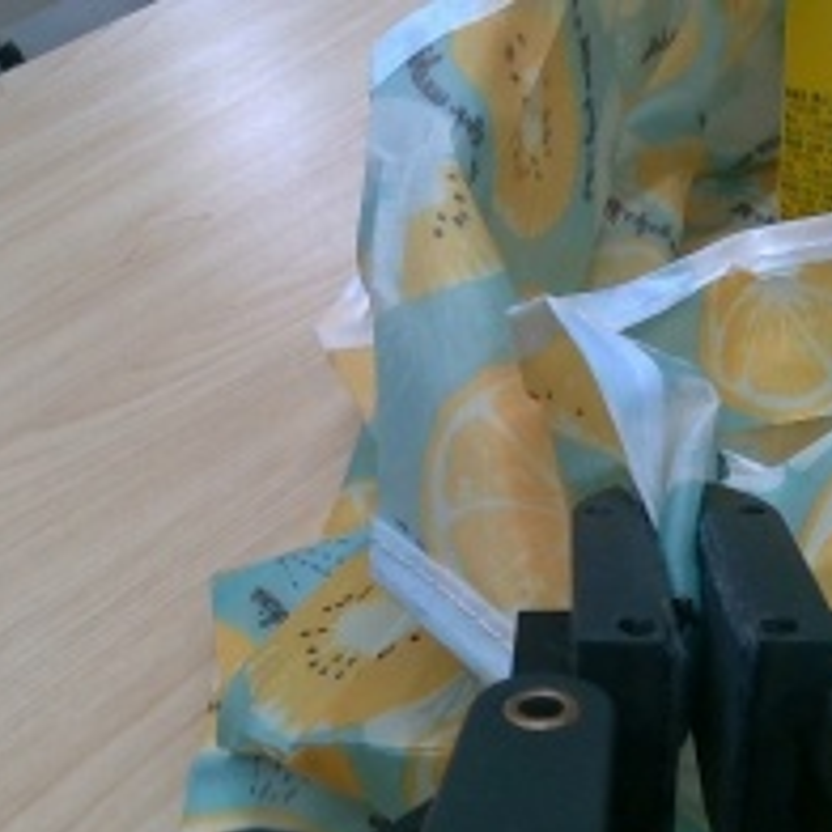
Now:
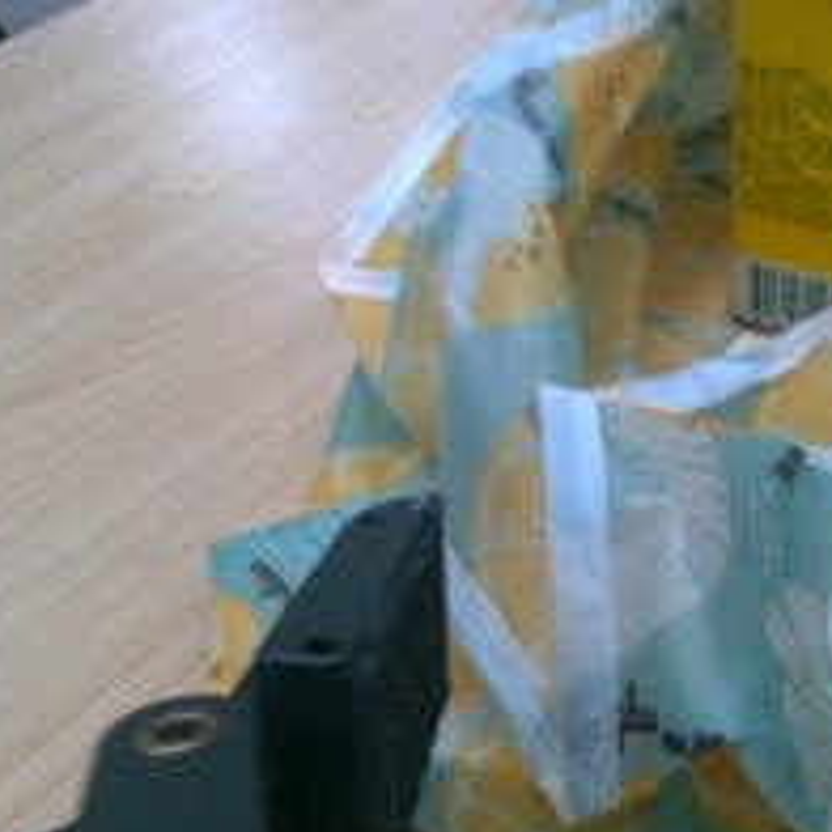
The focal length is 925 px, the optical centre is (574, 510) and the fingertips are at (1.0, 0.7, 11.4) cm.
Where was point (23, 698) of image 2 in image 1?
[28, 740]
